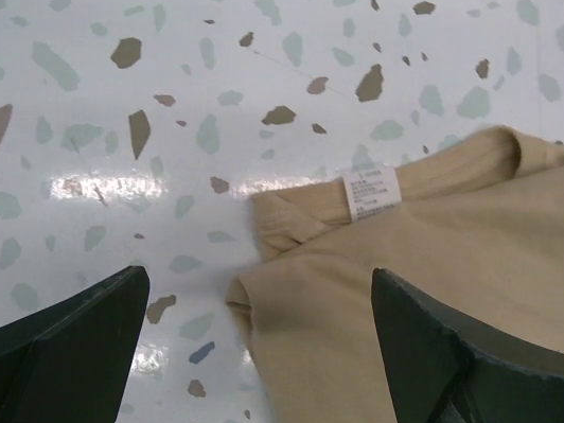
the depth at point (141, 406)? 8.8 inches.
Can you tell how far point (143, 17) is from the camera? 9.0 inches.
How far away does point (367, 38) sit from the point where this was shot? 9.6 inches.
Is the camera more than 5.1 inches away from point (58, 324)? Yes or no? No.
i need the depth for point (196, 347) 9.0 inches.
What is the true 3D distance from point (186, 55) to point (438, 289)? 7.6 inches.
how far is point (141, 406) from point (143, 17) in real life 8.4 inches.
